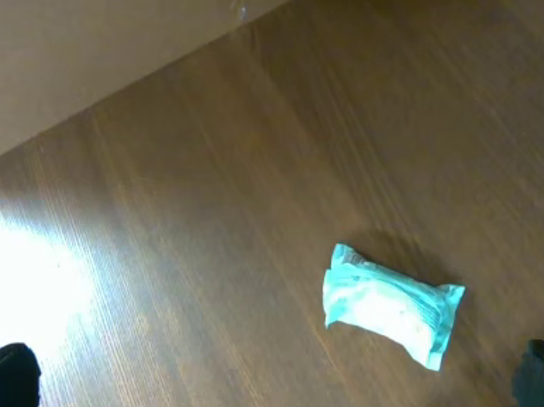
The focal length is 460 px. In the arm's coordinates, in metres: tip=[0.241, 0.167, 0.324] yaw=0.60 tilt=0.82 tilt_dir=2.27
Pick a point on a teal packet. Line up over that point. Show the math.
Teal packet: at (379, 302)
Going straight down, the gripper lands at: (328, 376)
Error right in the picture: about 0.045 m
Error up in the picture: about 0.060 m
Picture right, in the arm's axes = (cos(yaw), sin(yaw)) = (cos(0.60), sin(0.60)) = (0.825, 0.565)
Picture up, in the arm's axes = (-sin(yaw), cos(yaw)) = (-0.565, 0.825)
Move = error right * picture right + error up * picture up = 0.045 * (0.825, 0.565) + 0.060 * (-0.565, 0.825) = (0.003, 0.075) m
Target = tip + move = (0.241, 0.167) + (0.003, 0.075) = (0.244, 0.242) m
Length of the move = sqrt(0.003^2 + 0.075^2) = 0.075 m
Already lined up (within 0.02 m)? 0.075 >= 0.02, so no
